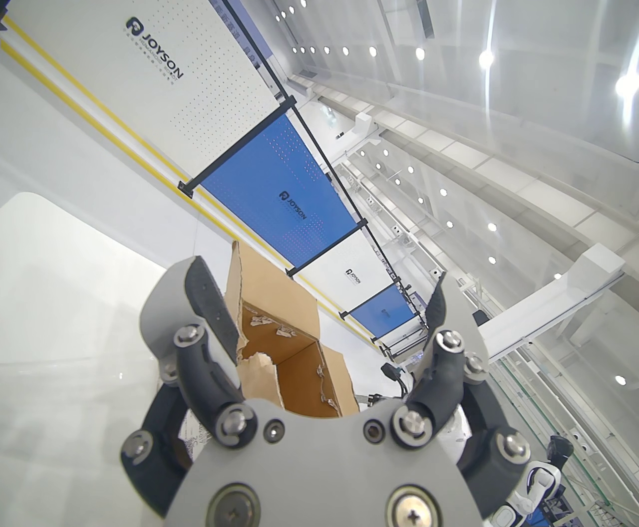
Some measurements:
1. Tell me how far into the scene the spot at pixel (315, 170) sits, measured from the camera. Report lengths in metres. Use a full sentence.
From the lens, the spot at pixel (315, 170) is about 2.252 m away.
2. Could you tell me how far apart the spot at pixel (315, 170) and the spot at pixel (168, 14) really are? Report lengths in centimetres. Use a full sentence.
distance from the spot at pixel (315, 170) to the spot at pixel (168, 14) is roughly 143.4 cm
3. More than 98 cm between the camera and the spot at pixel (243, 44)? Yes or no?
Yes
